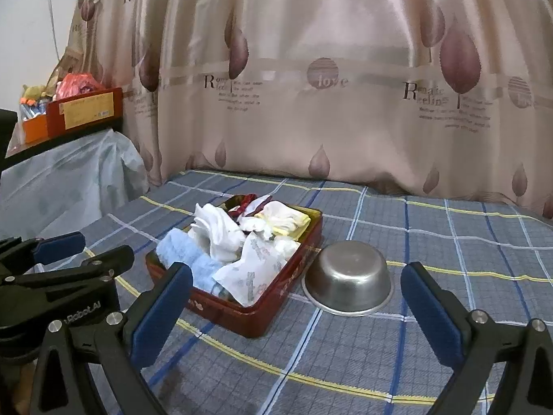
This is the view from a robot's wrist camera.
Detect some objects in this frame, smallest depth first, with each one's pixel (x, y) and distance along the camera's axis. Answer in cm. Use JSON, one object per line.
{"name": "red plastic basket", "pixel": [253, 321], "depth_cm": 22.6}
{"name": "white cloth", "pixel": [246, 279], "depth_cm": 26.6}
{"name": "metal bowl", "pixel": [349, 278], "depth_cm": 27.8}
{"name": "blue cloth", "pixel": [176, 246], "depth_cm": 28.0}
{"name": "white cloth", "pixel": [225, 238], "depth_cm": 29.7}
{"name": "white cloth", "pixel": [250, 224], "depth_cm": 33.4}
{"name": "white cloth", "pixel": [286, 246], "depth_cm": 33.9}
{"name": "white cloth", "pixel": [283, 220], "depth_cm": 37.3}

